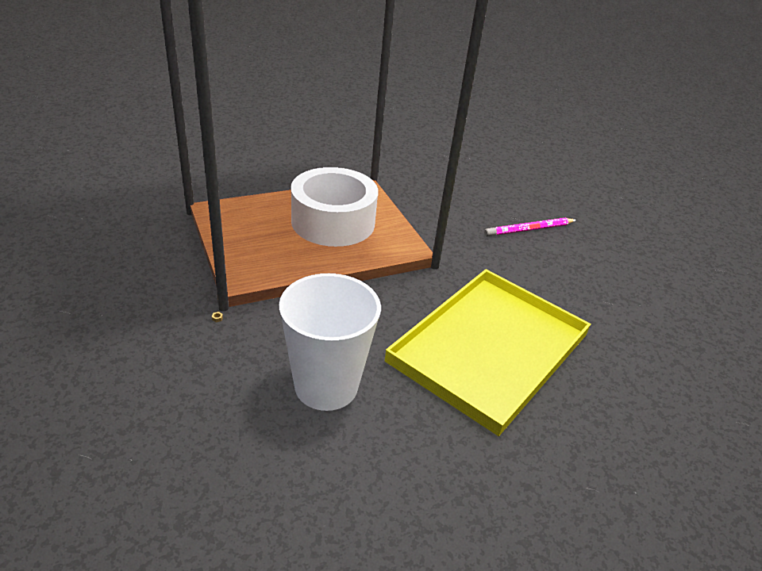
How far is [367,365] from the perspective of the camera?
0.606 m

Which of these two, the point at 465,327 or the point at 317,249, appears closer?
the point at 465,327

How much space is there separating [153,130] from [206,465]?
62.3cm

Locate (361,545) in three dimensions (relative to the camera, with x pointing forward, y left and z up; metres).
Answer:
(0.463, 0.015, -0.194)

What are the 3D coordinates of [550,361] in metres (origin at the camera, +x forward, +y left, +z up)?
(0.629, -0.172, -0.077)

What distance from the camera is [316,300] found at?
21.98 inches

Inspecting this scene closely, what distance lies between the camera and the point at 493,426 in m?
0.551

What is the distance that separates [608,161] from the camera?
1.007 m

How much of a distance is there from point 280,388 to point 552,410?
25.5 cm

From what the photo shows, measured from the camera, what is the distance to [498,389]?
592 mm

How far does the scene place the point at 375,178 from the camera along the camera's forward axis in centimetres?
85.9

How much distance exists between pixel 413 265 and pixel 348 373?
233 millimetres

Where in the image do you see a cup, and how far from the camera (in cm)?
(328, 315), 57.0 cm

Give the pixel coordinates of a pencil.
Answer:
[527,227]

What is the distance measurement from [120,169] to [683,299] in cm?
74.8

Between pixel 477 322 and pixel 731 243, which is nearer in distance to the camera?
pixel 477 322

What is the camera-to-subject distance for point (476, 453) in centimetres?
53.7

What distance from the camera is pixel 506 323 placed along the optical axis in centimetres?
66.8
